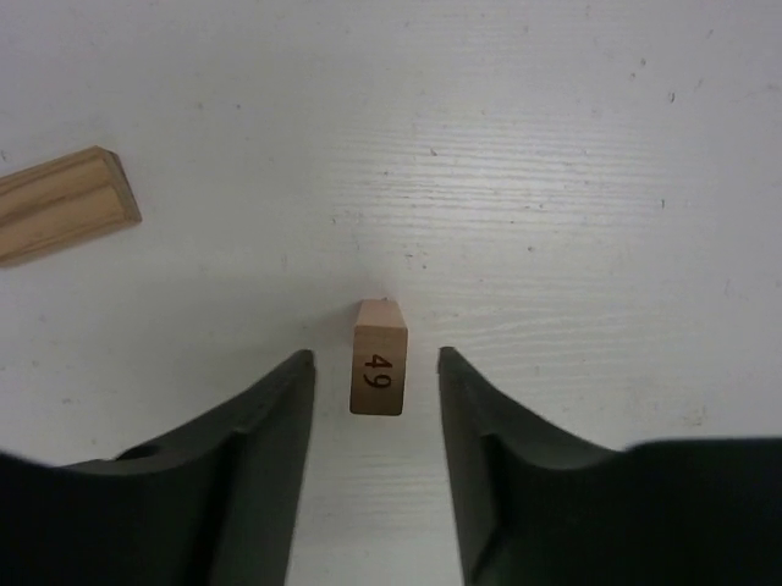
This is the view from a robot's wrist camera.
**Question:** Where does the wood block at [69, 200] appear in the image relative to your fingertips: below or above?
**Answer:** In the image, the wood block at [69, 200] is above the fingertips.

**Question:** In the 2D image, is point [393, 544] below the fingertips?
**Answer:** Yes.

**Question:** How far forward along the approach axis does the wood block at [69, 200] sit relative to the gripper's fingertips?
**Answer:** Looks like 6.4 centimetres.

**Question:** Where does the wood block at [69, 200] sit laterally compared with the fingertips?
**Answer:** From here, 11.8 centimetres to the left.

